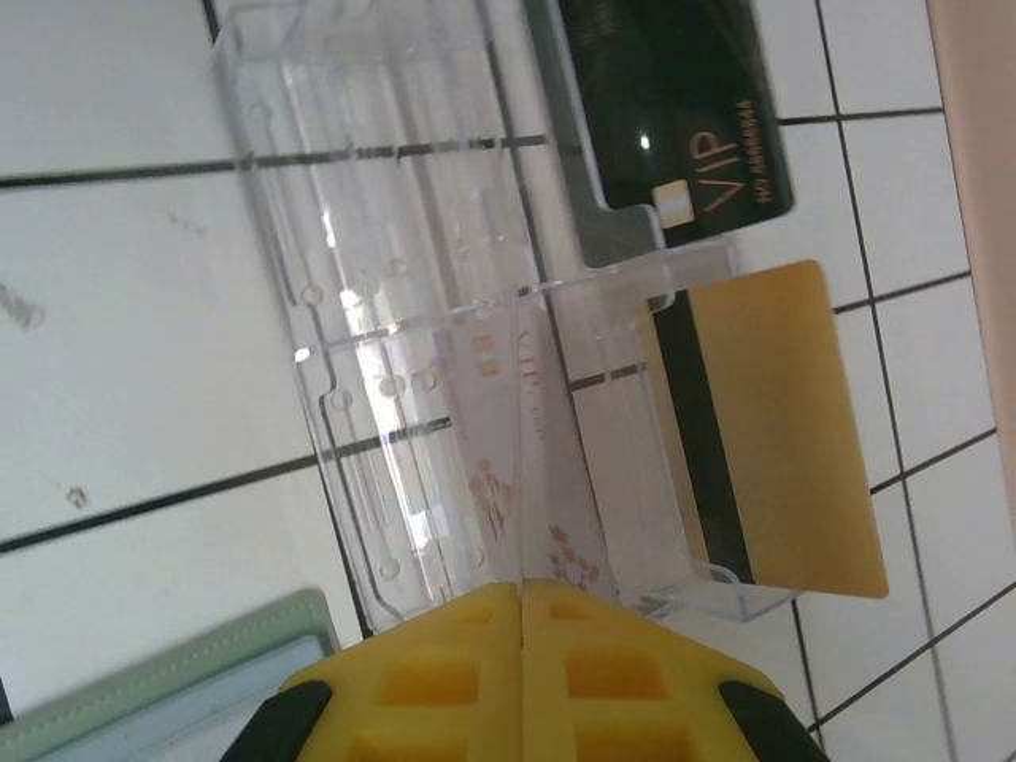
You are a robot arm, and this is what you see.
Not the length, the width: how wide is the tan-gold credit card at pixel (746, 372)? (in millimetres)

52 millimetres

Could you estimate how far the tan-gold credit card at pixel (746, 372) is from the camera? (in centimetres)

16.5 centimetres

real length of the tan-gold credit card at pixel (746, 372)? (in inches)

3.4 inches

